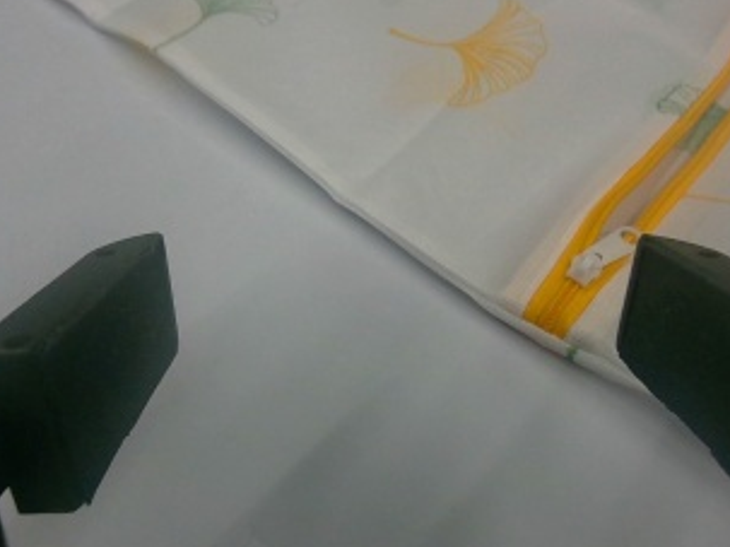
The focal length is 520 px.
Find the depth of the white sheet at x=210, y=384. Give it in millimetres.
141 mm
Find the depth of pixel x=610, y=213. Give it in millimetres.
173 mm
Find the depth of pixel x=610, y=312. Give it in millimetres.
150 mm
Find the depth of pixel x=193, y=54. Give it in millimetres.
230 mm
